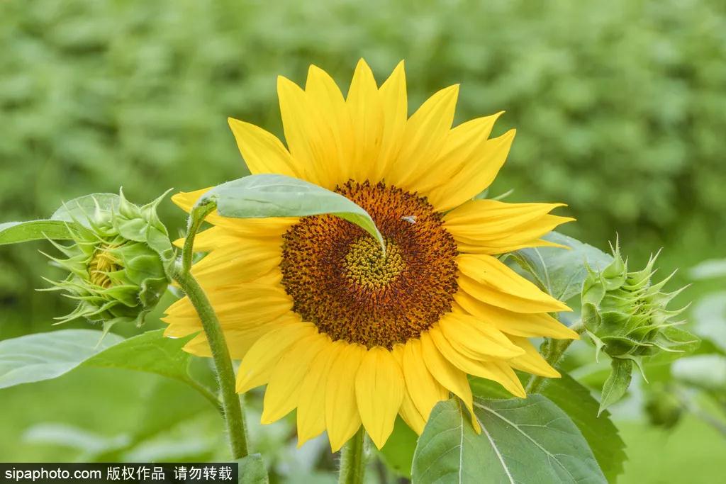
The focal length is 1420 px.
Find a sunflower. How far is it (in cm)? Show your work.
Position in the image: (368, 295)
Opposite edges: (333, 449), (403, 66)
Span in pixels = sqrt((403 - 333)^2 + (449 - 66)^2) = 389 px
Physical span ≈ 17.0 cm
Depth = focal length * physical span / span in pixels = 1420 * 17.0 / 389 = 62.1 cm
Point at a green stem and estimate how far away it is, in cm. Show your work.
Position in the image: (212, 333)
Opposite edges: (192, 209), (240, 457)
Span in pixels = sqrt((240 - 192)^2 + (457 - 209)^2) = 253 px
Physical span ≈ 10.4 cm
Depth = focal length * physical span / span in pixels = 1420 * 10.4 / 253 = 58.4 cm
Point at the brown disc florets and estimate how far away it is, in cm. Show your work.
Position in the image: (371, 276)
Opposite edges: (283, 280), (454, 257)
Span in pixels = sqrt((454 - 283)^2 + (280 - 257)^2) = 173 px
Physical span ≈ 7.8 cm
Depth = focal length * physical span / span in pixels = 1420 * 7.8 / 173 = 64.0 cm
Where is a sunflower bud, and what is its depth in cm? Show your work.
Position in the image: (629, 319)
Opposite edges: (616, 245), (621, 396)
Span in pixels = sqrt((621 - 616)^2 + (396 - 245)^2) = 151 px
Physical span ≈ 6.3 cm
Depth = focal length * physical span / span in pixels = 1420 * 6.3 / 151 = 59.2 cm
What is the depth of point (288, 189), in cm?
52.8
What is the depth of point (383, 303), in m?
0.632
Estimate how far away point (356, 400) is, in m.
0.596
